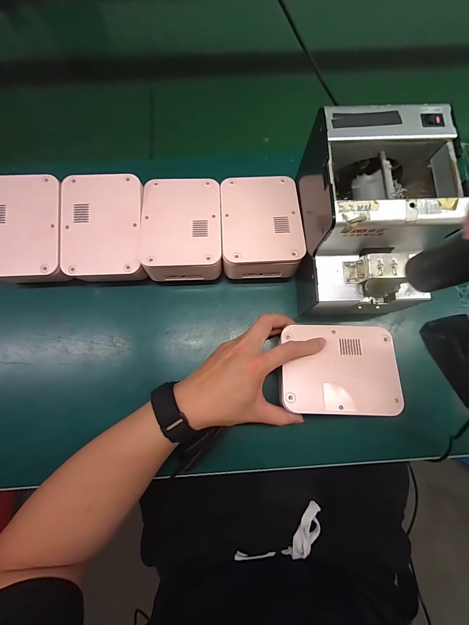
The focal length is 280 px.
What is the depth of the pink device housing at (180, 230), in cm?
35.7
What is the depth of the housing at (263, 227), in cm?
35.7
